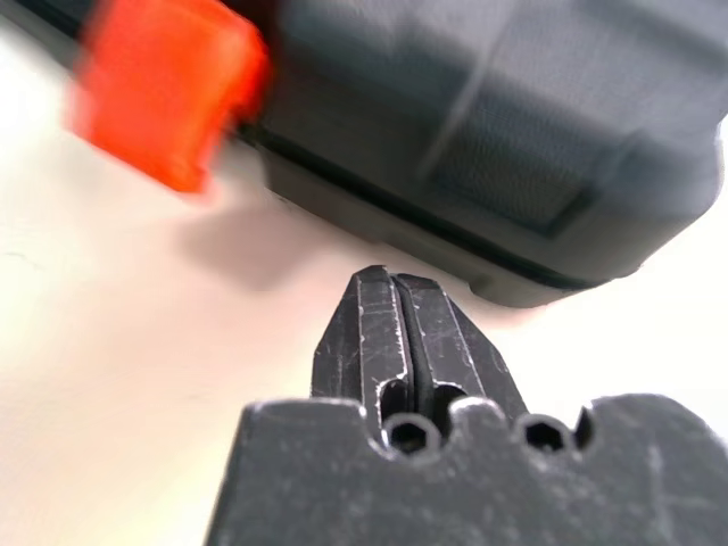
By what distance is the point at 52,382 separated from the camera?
0.394ft

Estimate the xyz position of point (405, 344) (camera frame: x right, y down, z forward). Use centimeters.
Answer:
(0.7, 1.1, 6.8)

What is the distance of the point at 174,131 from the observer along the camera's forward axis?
0.282 ft

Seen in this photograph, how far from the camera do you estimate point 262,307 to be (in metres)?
0.134

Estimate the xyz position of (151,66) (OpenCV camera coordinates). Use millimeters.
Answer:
(-39, -38, 84)

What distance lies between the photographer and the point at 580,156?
0.086 meters

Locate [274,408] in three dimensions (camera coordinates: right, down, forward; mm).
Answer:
(-10, 16, 50)

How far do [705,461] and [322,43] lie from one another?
85 mm

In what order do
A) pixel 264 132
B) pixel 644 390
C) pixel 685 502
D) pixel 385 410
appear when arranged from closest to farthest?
pixel 685 502 → pixel 385 410 → pixel 264 132 → pixel 644 390

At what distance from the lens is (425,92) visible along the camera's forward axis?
0.086 meters

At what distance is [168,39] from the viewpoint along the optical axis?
8.3 centimetres

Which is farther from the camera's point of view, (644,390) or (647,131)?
(644,390)

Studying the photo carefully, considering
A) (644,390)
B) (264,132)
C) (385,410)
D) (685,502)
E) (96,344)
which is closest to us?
(685,502)

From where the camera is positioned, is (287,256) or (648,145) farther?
(287,256)

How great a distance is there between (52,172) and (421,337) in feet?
0.446

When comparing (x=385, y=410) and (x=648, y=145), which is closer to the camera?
(x=385, y=410)

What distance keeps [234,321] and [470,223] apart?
0.073 m

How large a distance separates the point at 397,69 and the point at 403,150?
0.052 feet

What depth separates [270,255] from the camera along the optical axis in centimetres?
13.9

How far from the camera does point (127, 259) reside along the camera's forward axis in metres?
0.134

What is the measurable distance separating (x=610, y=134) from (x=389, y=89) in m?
0.043

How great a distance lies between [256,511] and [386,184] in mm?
76

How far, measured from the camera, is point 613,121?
3.39 inches
